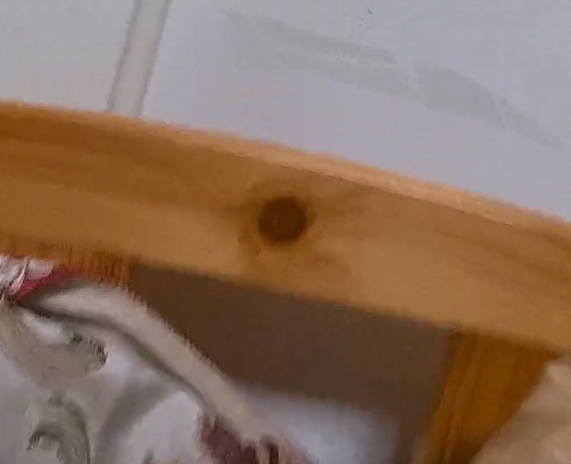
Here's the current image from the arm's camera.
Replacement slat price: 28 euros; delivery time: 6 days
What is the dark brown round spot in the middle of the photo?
A knot in the wood
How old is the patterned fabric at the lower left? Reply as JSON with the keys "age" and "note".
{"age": null, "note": "The photo doesn't show how old the fabric is, so I can't tell."}
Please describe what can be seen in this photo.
A light orange-brown wooden rail with a dark round knot runs across the picture, with a pale, mostly plain surface above it. Below the rail are a wooden upright, a shadowed gap and some whitish fabric with grey swirls and dark red parts. The picture is a little blurry.
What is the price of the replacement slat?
28 euros
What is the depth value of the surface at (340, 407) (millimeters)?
296 mm
